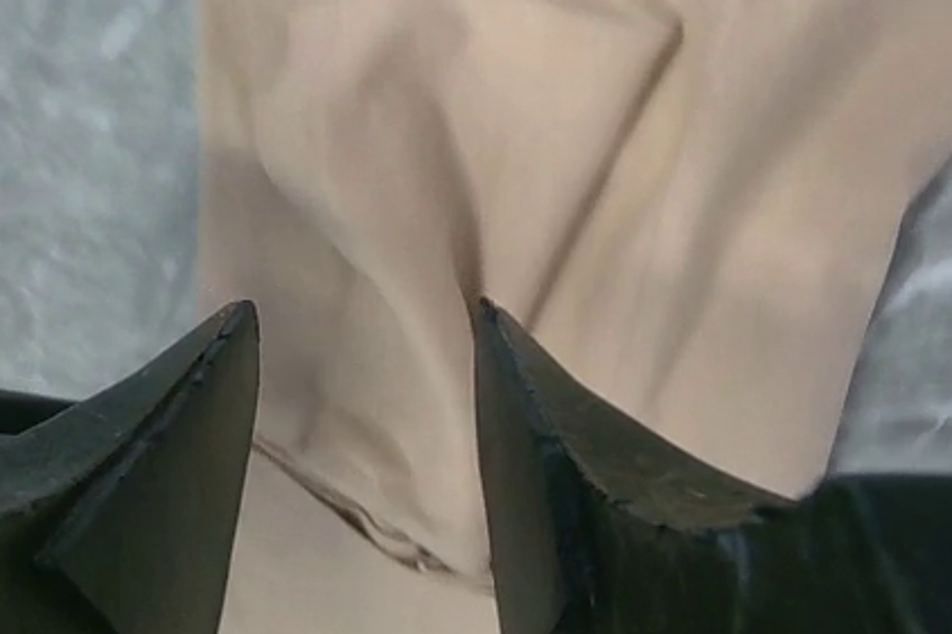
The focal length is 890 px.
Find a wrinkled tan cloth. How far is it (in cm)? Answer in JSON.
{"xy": [614, 59], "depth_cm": 24.6}
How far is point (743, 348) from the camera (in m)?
0.241
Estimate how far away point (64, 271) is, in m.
0.382
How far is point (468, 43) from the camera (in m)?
0.267
